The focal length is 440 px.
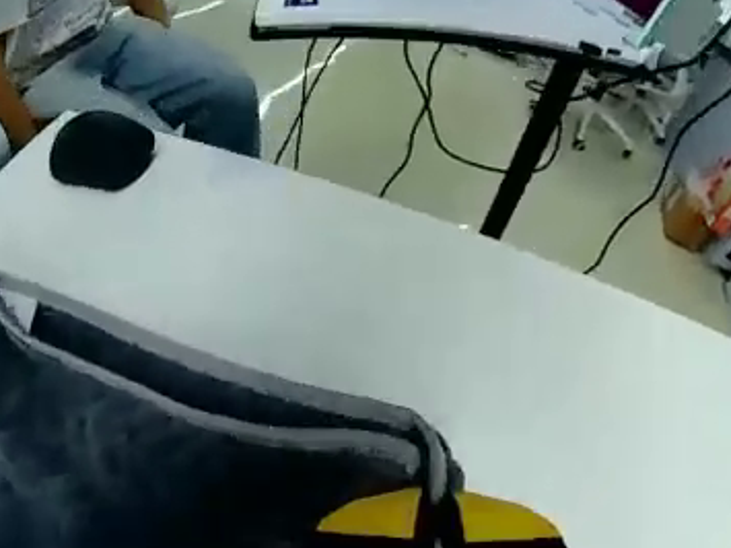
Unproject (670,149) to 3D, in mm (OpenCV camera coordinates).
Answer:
(1584, -690, 1825)

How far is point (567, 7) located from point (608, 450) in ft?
0.962

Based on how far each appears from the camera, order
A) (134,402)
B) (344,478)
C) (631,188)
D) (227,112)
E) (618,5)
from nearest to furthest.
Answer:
1. (344,478)
2. (134,402)
3. (618,5)
4. (227,112)
5. (631,188)

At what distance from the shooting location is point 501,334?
23.9cm

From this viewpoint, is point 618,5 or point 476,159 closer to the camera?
point 618,5

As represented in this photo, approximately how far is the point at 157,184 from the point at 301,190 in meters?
0.106

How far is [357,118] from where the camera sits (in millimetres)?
1586

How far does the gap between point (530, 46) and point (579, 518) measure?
266mm

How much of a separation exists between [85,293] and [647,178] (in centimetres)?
215.2

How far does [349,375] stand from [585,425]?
0.133 metres

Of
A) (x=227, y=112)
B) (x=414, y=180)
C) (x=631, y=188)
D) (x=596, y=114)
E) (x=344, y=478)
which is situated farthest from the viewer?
(x=596, y=114)

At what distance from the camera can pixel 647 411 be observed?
21.6cm

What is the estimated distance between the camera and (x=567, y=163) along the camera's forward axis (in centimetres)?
163.8

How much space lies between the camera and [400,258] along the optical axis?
0.866 feet

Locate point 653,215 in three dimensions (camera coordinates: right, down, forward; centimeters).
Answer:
(120.6, -26.2, 153.8)

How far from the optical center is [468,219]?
132.7 cm

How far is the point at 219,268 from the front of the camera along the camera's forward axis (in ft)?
0.800

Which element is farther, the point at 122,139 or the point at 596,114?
the point at 596,114

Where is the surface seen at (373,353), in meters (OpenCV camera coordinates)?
(0.004, 0.041, 0.224)

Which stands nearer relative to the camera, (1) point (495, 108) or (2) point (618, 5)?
(2) point (618, 5)

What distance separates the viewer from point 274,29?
0.198 metres

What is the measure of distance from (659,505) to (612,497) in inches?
1.40

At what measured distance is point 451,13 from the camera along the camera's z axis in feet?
0.708
